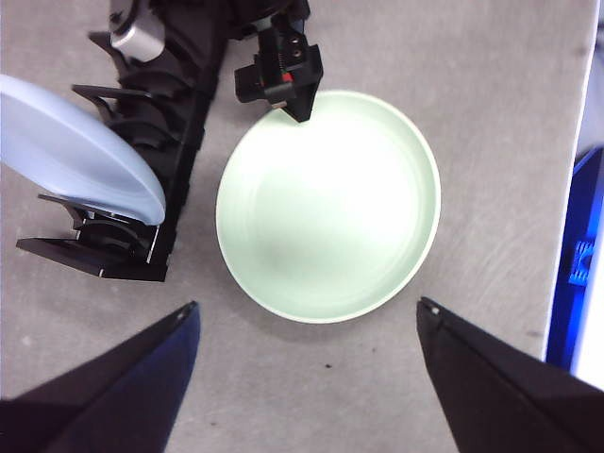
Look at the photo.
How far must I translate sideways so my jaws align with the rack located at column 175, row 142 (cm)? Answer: left 13.6 centimetres
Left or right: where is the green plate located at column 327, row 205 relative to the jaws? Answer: right
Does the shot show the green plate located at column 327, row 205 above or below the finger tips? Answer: above
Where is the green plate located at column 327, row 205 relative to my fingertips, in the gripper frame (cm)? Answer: right 1.7 centimetres / down 4.4 centimetres / forward 25.2 centimetres
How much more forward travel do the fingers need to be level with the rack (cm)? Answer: approx. 32.4 centimetres
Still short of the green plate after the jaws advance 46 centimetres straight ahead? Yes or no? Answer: no
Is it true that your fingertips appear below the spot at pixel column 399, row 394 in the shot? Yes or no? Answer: no
